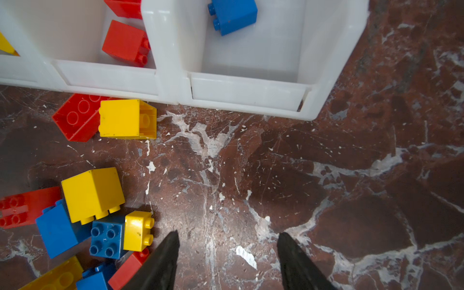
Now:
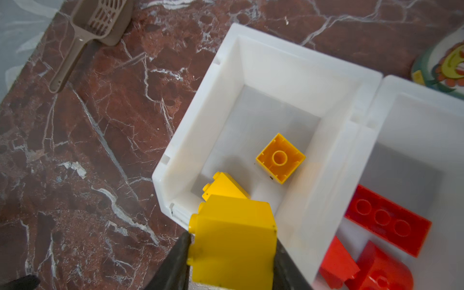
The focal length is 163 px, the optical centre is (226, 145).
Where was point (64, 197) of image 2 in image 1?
out of view
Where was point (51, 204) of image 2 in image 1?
out of view
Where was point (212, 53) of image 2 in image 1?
out of view
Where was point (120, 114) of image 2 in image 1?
out of view
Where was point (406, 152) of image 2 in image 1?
out of view
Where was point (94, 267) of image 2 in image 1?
out of view
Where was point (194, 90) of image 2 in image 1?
out of view
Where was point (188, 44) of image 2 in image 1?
out of view
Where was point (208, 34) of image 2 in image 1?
out of view
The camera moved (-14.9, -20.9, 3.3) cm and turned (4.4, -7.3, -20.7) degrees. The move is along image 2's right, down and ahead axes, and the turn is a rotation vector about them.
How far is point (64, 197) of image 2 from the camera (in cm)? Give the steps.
Same point in image 1: out of view, so can't triangulate
Estimated depth: about 23.8 cm
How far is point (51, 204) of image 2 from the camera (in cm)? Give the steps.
Same point in image 1: out of view, so can't triangulate
Estimated depth: about 24.0 cm
